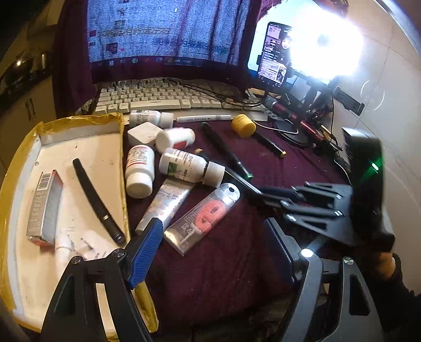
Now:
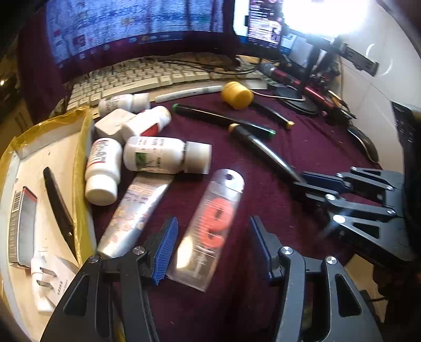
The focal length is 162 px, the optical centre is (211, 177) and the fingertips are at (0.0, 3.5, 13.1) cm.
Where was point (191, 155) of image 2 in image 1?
[210, 172]
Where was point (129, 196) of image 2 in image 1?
[163, 193]
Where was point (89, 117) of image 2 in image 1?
[123, 123]
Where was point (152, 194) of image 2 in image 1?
[181, 194]
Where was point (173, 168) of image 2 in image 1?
[194, 179]
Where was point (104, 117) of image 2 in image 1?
[136, 126]
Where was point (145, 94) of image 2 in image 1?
[171, 113]
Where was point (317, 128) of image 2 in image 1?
[306, 158]
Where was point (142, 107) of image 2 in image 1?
[168, 124]
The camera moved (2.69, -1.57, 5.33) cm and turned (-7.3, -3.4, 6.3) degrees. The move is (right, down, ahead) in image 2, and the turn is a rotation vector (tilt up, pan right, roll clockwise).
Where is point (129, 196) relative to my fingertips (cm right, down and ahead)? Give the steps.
Same point in image 1: (163, 193)
Lens distortion: too large to triangulate
Depth by eye ≈ 12.4 cm
Right of the camera ≈ -6.9 cm
Down from the camera ≈ 1.6 cm
Offset = (right, down, depth) − fingertips = (-6.9, 1.6, 12.4) − (0.0, 3.5, 13.1) = (-6.9, -1.9, -0.7) cm
If I closed now, would that point be between the fingertips? no
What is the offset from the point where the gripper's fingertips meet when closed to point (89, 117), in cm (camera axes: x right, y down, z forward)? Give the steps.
Same point in image 1: (123, 123)
Lens distortion: too large to triangulate
Depth by eye ≈ 15.8 cm
Right of the camera ≈ -16.0 cm
Down from the camera ≈ -8.0 cm
Offset = (right, down, depth) − fingertips = (-16.0, -8.0, 15.8) − (0.0, 3.5, 13.1) = (-16.0, -11.5, 2.7) cm
If I closed now, would that point be between the fingertips? no
